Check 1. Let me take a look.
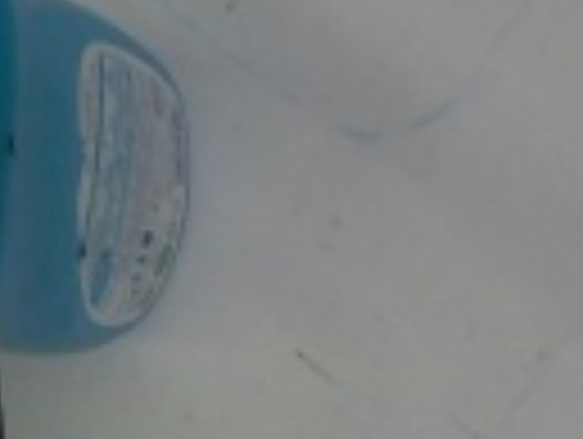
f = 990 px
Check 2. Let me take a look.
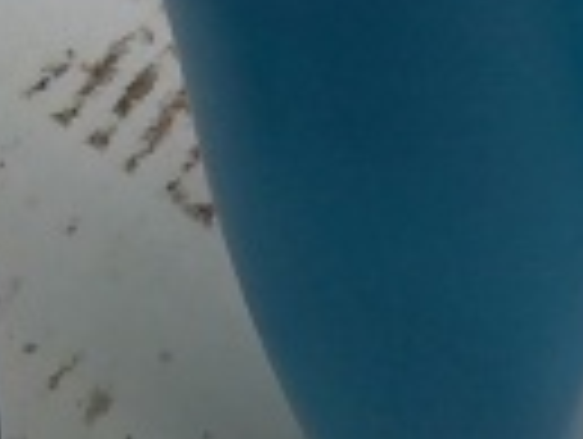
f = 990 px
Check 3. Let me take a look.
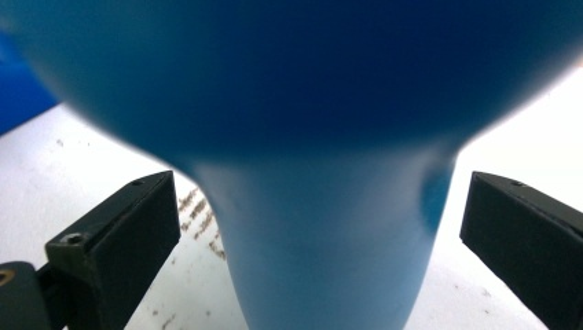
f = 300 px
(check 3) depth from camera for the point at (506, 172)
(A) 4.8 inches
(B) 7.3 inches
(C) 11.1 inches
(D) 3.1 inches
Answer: (B)
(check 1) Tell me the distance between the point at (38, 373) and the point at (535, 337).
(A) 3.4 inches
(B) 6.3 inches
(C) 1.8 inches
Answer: (B)
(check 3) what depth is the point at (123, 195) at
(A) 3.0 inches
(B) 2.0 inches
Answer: (A)
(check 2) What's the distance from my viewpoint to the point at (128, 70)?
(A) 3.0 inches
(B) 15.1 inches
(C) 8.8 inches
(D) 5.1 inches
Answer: (C)
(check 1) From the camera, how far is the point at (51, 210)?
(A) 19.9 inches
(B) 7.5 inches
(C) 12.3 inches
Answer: (B)
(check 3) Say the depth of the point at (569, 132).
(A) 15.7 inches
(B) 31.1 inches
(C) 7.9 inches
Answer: (C)
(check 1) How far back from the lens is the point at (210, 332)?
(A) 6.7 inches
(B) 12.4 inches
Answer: (B)
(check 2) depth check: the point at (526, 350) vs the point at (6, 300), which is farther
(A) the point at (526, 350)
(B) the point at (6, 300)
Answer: (B)
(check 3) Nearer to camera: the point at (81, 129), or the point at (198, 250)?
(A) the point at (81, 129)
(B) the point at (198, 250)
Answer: (B)
